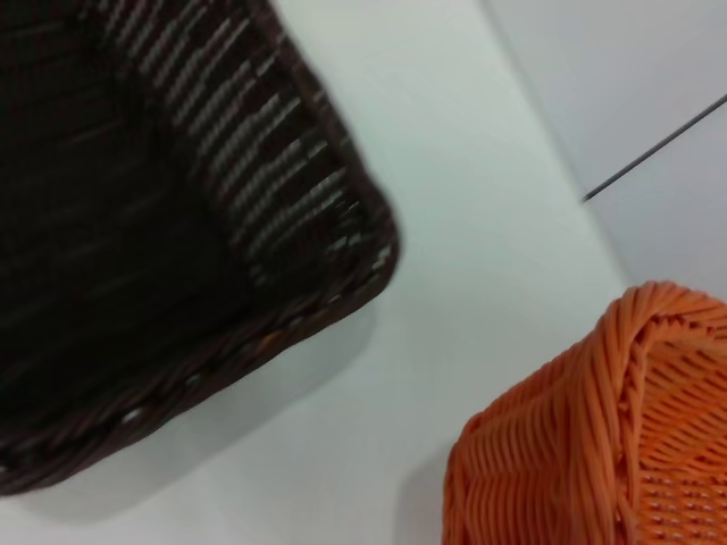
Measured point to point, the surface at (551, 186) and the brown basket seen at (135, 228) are 32.2 cm apart.
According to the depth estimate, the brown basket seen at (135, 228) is 35.2 cm from the camera.
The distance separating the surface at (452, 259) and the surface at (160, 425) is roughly 26.4 cm.
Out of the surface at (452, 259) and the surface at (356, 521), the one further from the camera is the surface at (452, 259).
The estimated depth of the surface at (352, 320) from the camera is 39.8 cm.
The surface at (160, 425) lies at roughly 23.2 cm from the camera.
